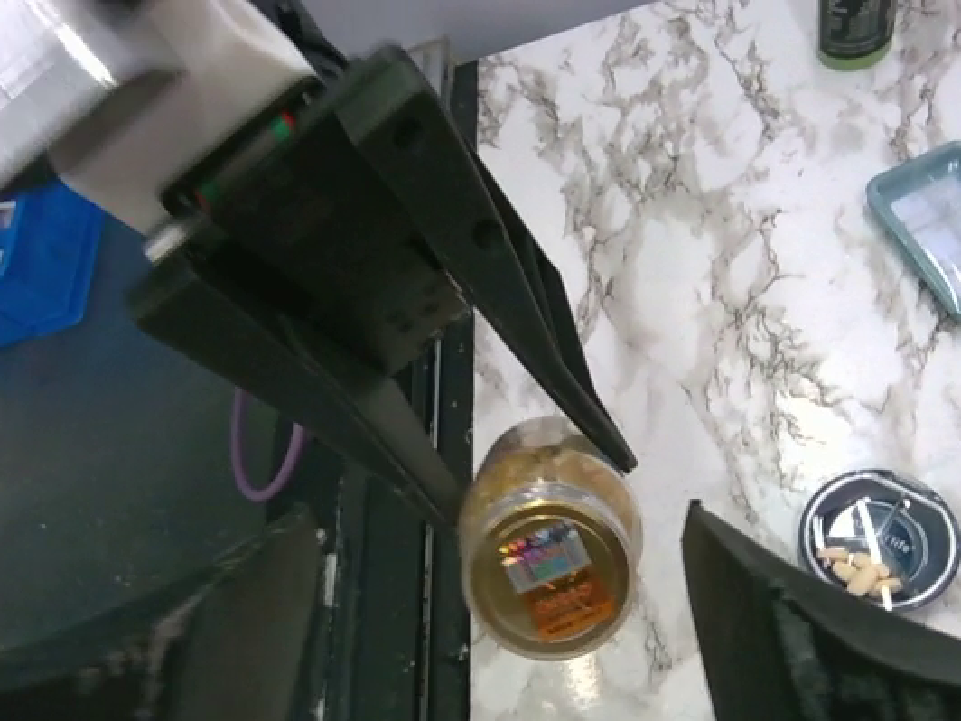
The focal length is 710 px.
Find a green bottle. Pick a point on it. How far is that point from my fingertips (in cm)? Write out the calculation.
Where the fingertips would meet: pixel (499, 531), depth ≈ 14.9 cm
Green bottle: pixel (855, 28), depth ≈ 46.9 cm
Forward = object depth - fingertip depth = 46.9 - 14.9 = 32.0 cm
Right of the fingertips ≈ 22.4 cm
Down from the fingertips ≈ -29.3 cm
Total distance = √(forward² + right² + down²) = √(32.0² + 22.4² + (-29.3)²) = 48.8 cm
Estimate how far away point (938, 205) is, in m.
0.424
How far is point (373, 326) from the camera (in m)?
0.227
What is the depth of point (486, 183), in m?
0.182
